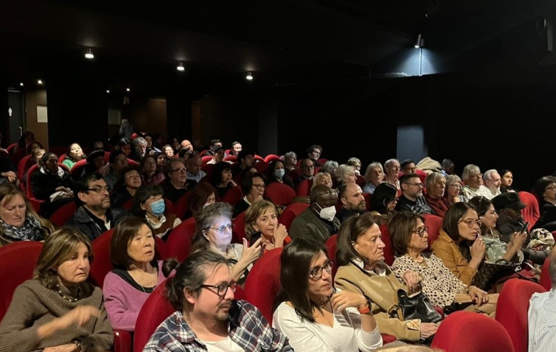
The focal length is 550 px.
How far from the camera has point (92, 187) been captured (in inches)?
148

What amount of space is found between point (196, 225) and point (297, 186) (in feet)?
12.1

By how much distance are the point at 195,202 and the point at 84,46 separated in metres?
4.66

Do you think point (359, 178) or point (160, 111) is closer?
point (359, 178)

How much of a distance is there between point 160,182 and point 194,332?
3.95 m

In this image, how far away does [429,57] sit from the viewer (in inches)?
389

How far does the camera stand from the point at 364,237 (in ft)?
9.59

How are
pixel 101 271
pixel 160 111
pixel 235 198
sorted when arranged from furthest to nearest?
pixel 160 111 > pixel 235 198 > pixel 101 271

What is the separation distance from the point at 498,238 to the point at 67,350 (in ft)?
10.9

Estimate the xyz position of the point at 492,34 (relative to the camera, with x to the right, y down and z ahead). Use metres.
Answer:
(3.63, -2.40, 9.19)

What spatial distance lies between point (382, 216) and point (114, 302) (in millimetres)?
2268

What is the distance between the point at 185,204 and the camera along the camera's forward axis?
15.9ft

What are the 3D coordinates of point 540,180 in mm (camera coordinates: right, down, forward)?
(2952, 46, 6082)

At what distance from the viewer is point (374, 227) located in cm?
295

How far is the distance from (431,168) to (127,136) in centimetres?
711

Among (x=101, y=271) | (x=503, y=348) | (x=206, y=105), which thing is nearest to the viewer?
(x=503, y=348)

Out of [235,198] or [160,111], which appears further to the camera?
[160,111]

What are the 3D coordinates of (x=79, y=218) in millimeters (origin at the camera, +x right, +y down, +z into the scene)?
(-1347, 290, 3741)

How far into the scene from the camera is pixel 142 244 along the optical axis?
2.76 meters

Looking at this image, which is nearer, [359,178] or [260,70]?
[359,178]

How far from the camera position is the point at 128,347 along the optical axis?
2.49m

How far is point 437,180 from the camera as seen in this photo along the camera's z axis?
228 inches

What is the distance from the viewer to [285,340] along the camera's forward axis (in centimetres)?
213
